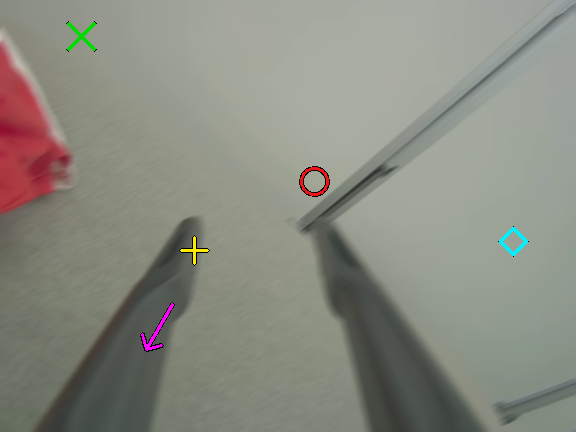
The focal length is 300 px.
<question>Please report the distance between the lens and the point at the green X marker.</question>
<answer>23.5 inches</answer>
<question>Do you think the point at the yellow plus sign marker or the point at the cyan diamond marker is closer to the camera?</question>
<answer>The point at the yellow plus sign marker</answer>
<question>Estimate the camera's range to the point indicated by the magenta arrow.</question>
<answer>2.5 inches</answer>
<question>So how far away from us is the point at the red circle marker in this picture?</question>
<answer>29.2 inches</answer>
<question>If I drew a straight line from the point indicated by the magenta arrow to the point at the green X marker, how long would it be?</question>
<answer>31.4 inches</answer>
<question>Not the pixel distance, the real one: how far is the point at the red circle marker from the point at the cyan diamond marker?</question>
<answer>20.8 inches</answer>
